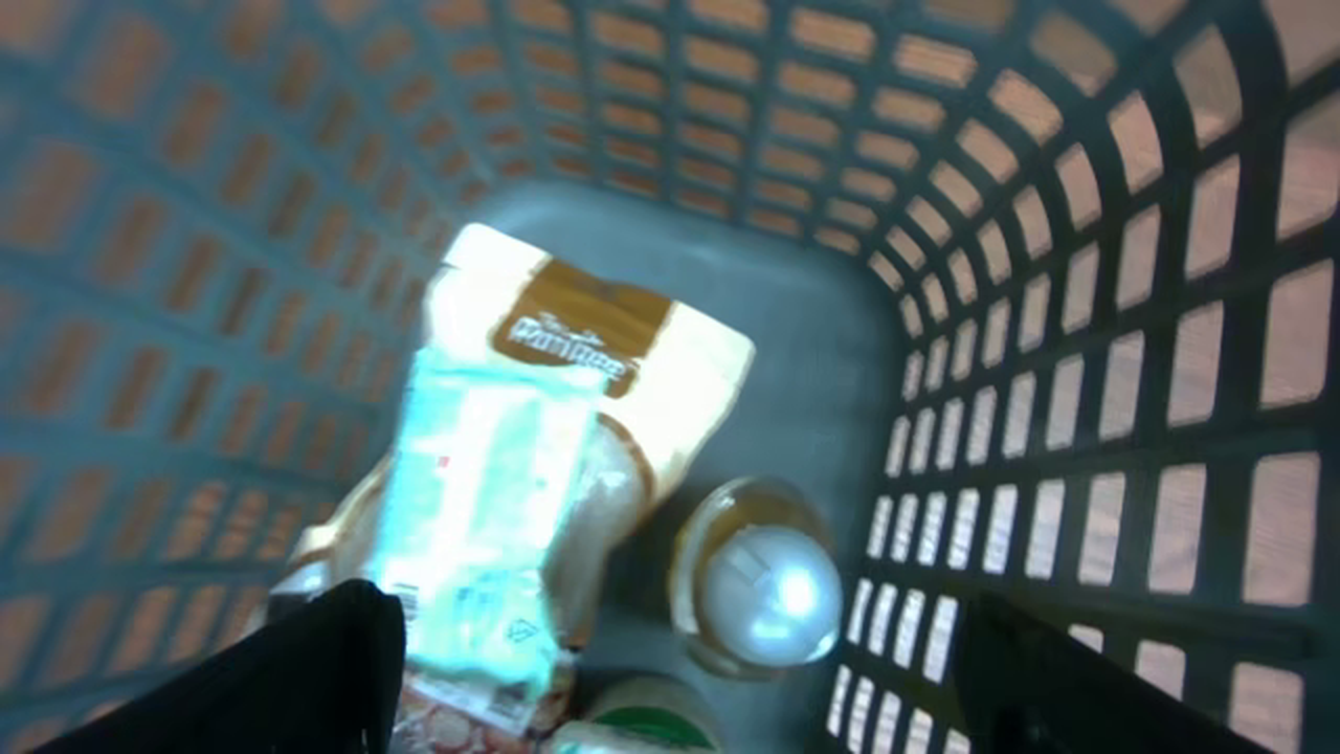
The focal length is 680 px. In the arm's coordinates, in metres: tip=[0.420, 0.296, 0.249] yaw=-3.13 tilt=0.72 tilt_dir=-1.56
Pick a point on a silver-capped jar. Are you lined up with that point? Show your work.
Silver-capped jar: at (765, 587)
Where the gripper would land if lowered vertically: (667, 579)
Offset right in the picture ≈ 0.022 m
Offset up in the picture ≈ 0.003 m
Picture right, in the arm's axes = (cos(yaw), sin(yaw)) = (cos(-3.13), sin(-3.13)) = (-1.000, -0.012)
Picture up, in the arm's axes = (-sin(yaw), cos(yaw)) = (0.012, -1.000)
Move = offset right · picture right + offset up · picture up = 0.022 · (-1.000, -0.012) + 0.003 · (0.012, -1.000) = (-0.022, -0.003) m
New position = tip + move = (0.420, 0.296) + (-0.022, -0.003) = (0.398, 0.293) m
Distance to move = √((-0.022)² + (-0.003)²) = 0.022 m
Lined up (within 0.02 m)? 0.022 ≥ 0.02, so no
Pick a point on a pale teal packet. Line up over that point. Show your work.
Pale teal packet: at (493, 522)
Where the gripper would land if lowered vertically: (667, 579)
Offset right in the picture ≈ -0.067 m
Offset up in the picture ≈ 0.022 m
Picture right, in the arm's axes = (cos(yaw), sin(yaw)) = (cos(-3.13), sin(-3.13)) = (-1.000, -0.012)
Picture up, in the arm's axes = (-sin(yaw), cos(yaw)) = (0.012, -1.000)
Move = offset right · picture right + offset up · picture up = -0.067 · (-1.000, -0.012) + 0.022 · (0.012, -1.000) = (0.067, -0.021) m
New position = tip + move = (0.420, 0.296) + (0.067, -0.021) = (0.487, 0.275) m
Distance to move = √(0.067² + (-0.021)²) = 0.070 m
Lined up to begin with (within 0.02 m)? 0.070 ≥ 0.02, so no
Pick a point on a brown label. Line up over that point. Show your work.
Brown label: at (597, 344)
Where the gripper would land if lowered vertically: (667, 579)
Offset right in the picture ≈ -0.032 m
Offset up in the picture ≈ 0.101 m
Picture right, in the arm's axes = (cos(yaw), sin(yaw)) = (cos(-3.13), sin(-3.13)) = (-1.000, -0.012)
Picture up, in the arm's axes = (-sin(yaw), cos(yaw)) = (0.012, -1.000)
Move = offset right · picture right + offset up · picture up = -0.032 · (-1.000, -0.012) + 0.101 · (0.012, -1.000) = (0.033, -0.101) m
New position = tip + move = (0.420, 0.296) + (0.033, -0.101) = (0.453, 0.195) m
Distance to move = √(0.033² + (-0.101)²) = 0.106 m
Lined up to begin with (within 0.02 m)? 0.106 ≥ 0.02, so no
